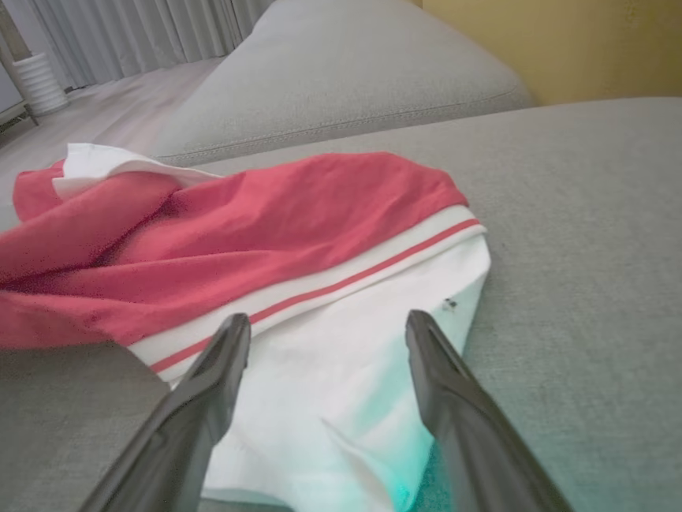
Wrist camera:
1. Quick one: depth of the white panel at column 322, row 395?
It's about 13.0 cm away.
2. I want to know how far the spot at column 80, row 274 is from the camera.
Maybe 15.9 cm.
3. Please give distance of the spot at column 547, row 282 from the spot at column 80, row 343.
I'd say 21.2 cm.
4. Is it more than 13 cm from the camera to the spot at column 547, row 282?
Yes
